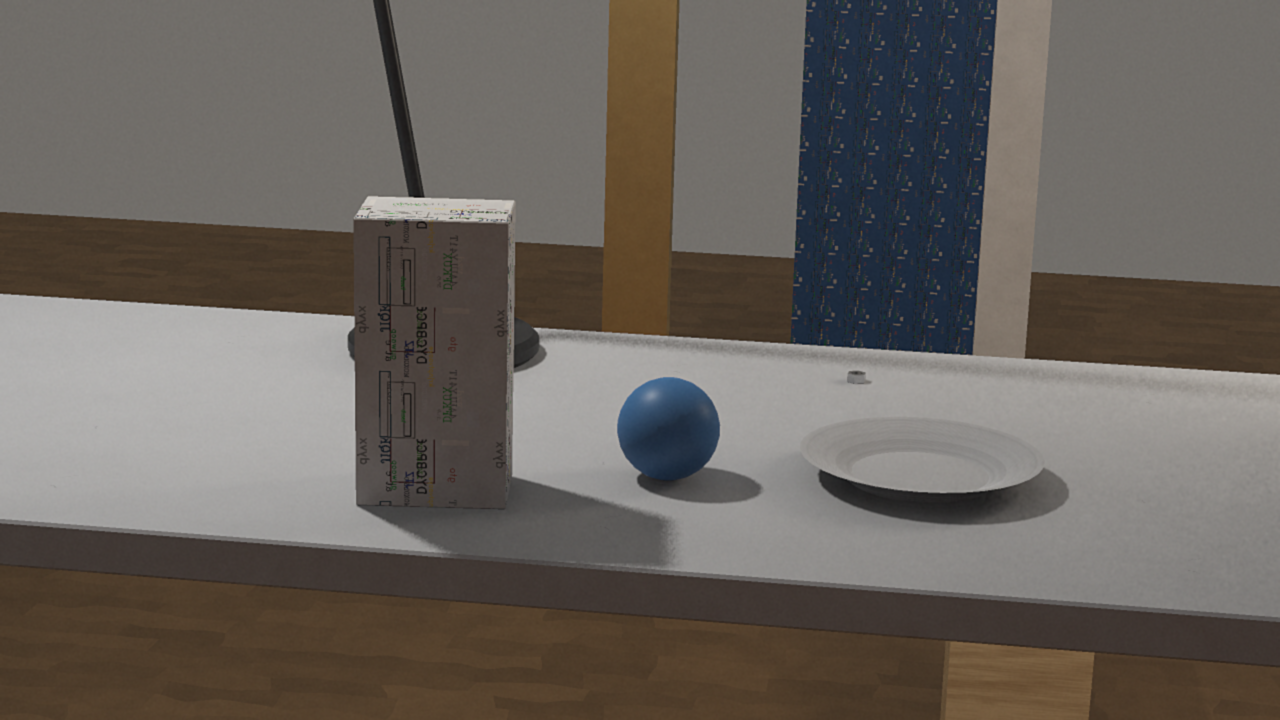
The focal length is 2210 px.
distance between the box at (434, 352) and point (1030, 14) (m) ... 1.82
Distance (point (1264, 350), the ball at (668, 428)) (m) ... 4.15
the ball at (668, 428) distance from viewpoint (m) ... 1.40
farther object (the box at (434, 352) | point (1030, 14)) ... point (1030, 14)
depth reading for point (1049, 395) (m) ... 1.65
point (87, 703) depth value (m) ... 3.21
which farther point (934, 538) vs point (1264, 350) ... point (1264, 350)
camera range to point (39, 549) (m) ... 1.33
